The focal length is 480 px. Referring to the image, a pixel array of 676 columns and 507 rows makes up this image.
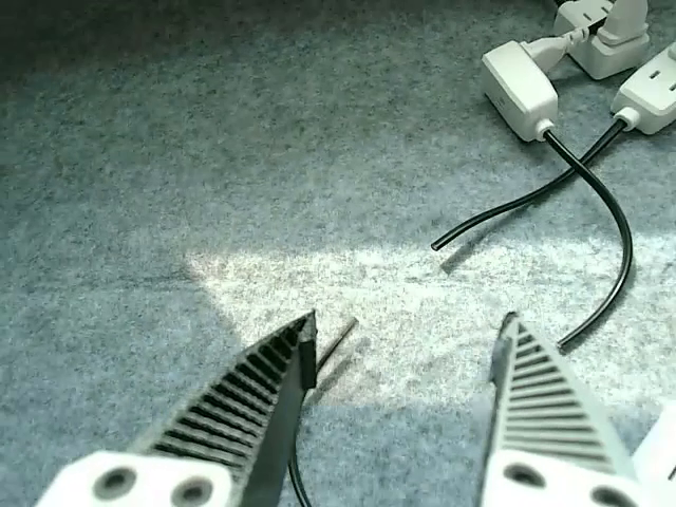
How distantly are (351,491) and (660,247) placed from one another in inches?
7.12

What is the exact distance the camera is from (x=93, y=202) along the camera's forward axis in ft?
0.930

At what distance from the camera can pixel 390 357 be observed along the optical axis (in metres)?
0.214

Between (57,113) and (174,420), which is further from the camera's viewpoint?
(57,113)

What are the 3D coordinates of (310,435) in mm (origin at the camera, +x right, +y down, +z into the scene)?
(-12, 77, 204)

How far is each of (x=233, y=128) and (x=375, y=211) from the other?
11.0 cm

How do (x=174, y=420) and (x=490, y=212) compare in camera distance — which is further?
(x=490, y=212)

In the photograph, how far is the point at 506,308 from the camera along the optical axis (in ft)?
0.718

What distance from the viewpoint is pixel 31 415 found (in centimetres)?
22.8

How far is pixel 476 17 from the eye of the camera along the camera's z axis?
0.313 metres

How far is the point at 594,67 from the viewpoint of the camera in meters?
0.273

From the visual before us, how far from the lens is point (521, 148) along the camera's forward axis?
262 millimetres

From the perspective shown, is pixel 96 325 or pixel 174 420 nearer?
pixel 174 420

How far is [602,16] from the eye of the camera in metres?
0.271

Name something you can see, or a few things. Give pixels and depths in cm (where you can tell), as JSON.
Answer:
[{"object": "black cord", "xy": [628, 245]}, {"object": "outlet socket", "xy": [651, 93], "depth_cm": 24.5}]

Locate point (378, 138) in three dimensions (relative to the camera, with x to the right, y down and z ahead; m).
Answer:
(0.023, -0.068, 0.277)

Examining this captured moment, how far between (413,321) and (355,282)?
0.035 meters

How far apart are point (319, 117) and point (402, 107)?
0.166 ft
